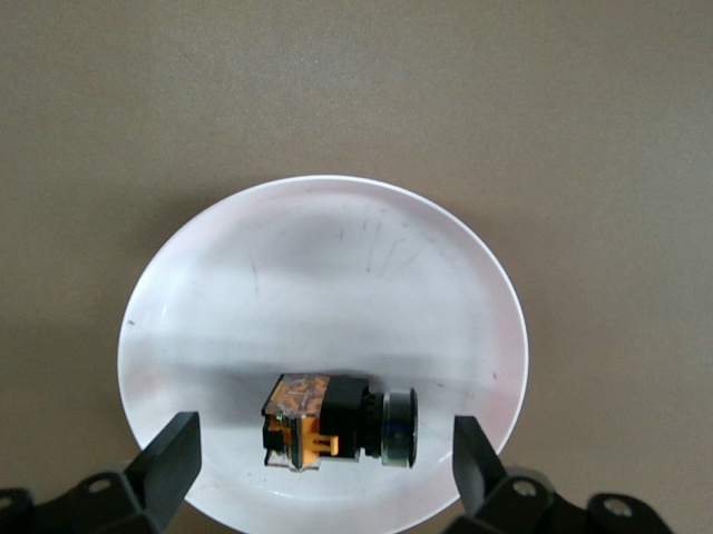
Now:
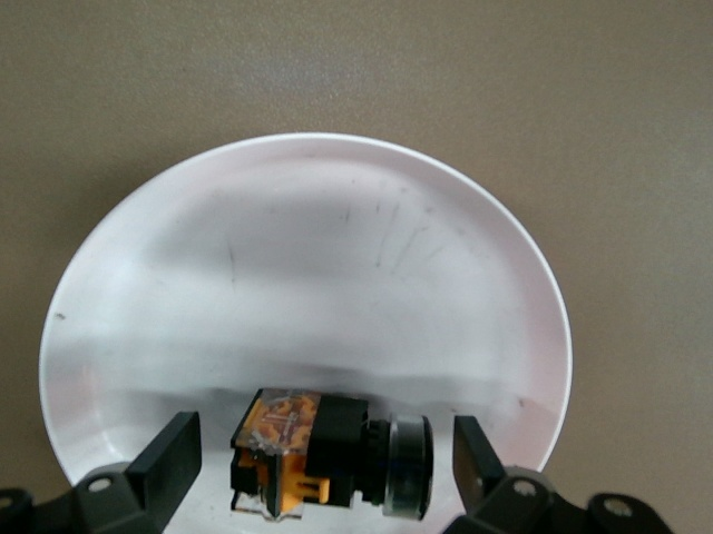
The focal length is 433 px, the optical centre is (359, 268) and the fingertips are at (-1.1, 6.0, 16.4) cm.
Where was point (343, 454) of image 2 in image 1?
[347, 417]
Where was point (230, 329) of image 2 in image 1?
[256, 326]
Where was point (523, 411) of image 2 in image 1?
[495, 382]
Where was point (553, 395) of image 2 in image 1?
[516, 367]
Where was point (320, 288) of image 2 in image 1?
[324, 291]
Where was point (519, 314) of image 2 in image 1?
[485, 303]
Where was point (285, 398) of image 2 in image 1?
[302, 380]
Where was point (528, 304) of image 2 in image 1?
[491, 295]
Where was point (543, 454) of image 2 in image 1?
[512, 416]
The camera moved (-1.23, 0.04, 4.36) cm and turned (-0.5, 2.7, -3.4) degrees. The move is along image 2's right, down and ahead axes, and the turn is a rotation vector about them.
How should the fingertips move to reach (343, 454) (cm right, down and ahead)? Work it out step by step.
In image 1: (347, 417)
Lens distortion: small
Corrected for the turn = (347, 417) rotated by (0.5, -2.7, 3.4) degrees = (318, 412)
Shift in y = 412 - 454 = -42 px
Pixels from centre = 412 - 268 = 144 px
Depth = (focal length * move down - pixels from centre * move ahead) / shift = (433 * 0.04 - 144 * 4.36) / (-42) = (17.32 - 627.84) / (-42) = -610.52 / (-42) = 14.5 cm
Right of the camera = (x - centre x) * depth / focal length = (343 - 359) * 14.5 / 433 = -0.5 cm
Down from the camera = (y - centre y) * depth / focal length = (454 - 268) * 14.5 / 433 = 6.2 cm
Offset = (right, down, depth) - fingertips = (-0.5, 6.2, 14.5) - (-1.1, 6.0, 16.4) = (0.6, 0.2, -1.9) cm
Would the fingertips close on that exact spot? yes
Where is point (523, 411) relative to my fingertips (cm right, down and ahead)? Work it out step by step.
In image 1: (495, 382)
Lens distortion: small
Corrected for the turn = (495, 382) rotated by (0.5, -2.7, 3.4) degrees = (466, 384)
Shift in x = 466 - 523 = -57 px
Pixels from centre = 466 - 359 = 107 px
Depth = (focal length * move right - pixels from centre * move ahead) / shift = (433 * (-1.23) - 107 * 4.36) / (-57) = (-532.59 - 466.52) / (-57) = -999.11 / (-57) = 17.5 cm
Right of the camera = (x - centre x) * depth / focal length = (523 - 359) * 17.5 / 433 = 6.6 cm
Down from the camera = (y - centre y) * depth / focal length = (411 - 268) * 17.5 / 433 = 5.8 cm
Offset = (right, down, depth) - fingertips = (6.6, 5.8, 17.5) - (-1.1, 6.0, 16.4) = (7.7, -0.2, 1.1) cm
Would the fingertips close on that exact spot? no
